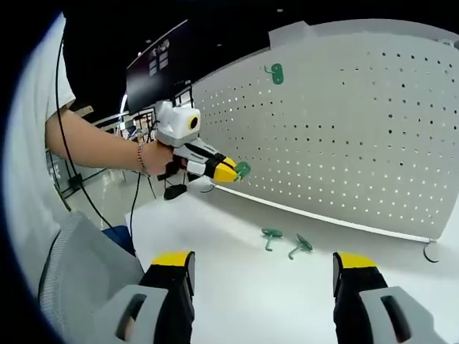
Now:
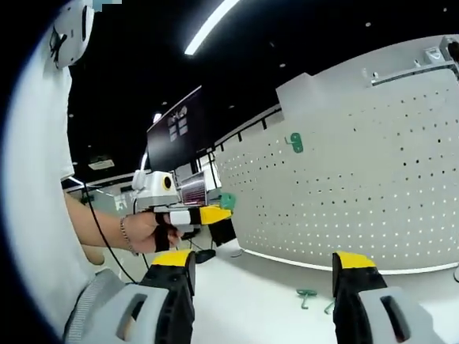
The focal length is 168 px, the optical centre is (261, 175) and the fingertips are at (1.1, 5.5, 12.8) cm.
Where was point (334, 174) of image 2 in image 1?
[313, 122]
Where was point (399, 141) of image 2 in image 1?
[388, 106]
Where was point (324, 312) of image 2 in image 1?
[288, 257]
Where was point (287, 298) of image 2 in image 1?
[253, 238]
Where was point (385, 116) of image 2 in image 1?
[378, 77]
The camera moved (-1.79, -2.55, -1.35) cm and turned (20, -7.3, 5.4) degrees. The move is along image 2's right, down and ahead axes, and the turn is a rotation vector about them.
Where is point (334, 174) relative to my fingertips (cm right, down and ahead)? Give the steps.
In image 1: (313, 122)
Lens distortion: small
With the camera's turn undone = (313, 122) rotated by (-20, 7.3, -5.4) degrees = (332, 176)
Parallax in x = 332 − 334 = -2 px, too small to triangulate
Depth ≈ 30.5 cm
Right of the camera ≈ 14.2 cm
Down from the camera ≈ -0.2 cm
Offset = (right, down, depth) − fingertips = (14.2, -0.2, 30.5) − (1.1, 5.5, 12.8) = (13.1, -5.7, 17.7) cm
Between the fingers? no
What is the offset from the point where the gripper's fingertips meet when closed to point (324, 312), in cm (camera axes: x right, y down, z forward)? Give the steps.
In image 1: (288, 257)
Lens distortion: too large to triangulate
Depth ≈ 21.2 cm
Right of the camera ≈ 11.4 cm
Down from the camera ≈ 25.0 cm
Offset = (right, down, depth) − fingertips = (11.4, 25.0, 21.2) − (1.1, 5.5, 12.8) = (10.3, 19.5, 8.4) cm
Between the fingers? no
